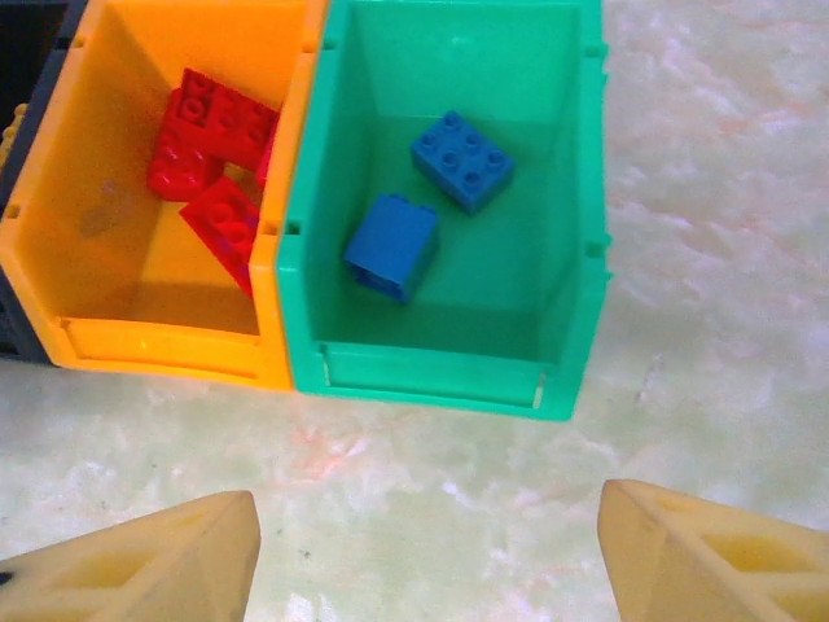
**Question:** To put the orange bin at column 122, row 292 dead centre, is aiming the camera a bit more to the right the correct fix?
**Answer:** no

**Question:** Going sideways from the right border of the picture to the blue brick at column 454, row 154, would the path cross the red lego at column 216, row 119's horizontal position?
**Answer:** no

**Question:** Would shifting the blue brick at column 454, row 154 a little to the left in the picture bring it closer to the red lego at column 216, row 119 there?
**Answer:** yes

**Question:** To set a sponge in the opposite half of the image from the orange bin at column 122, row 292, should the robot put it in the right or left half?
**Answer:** right

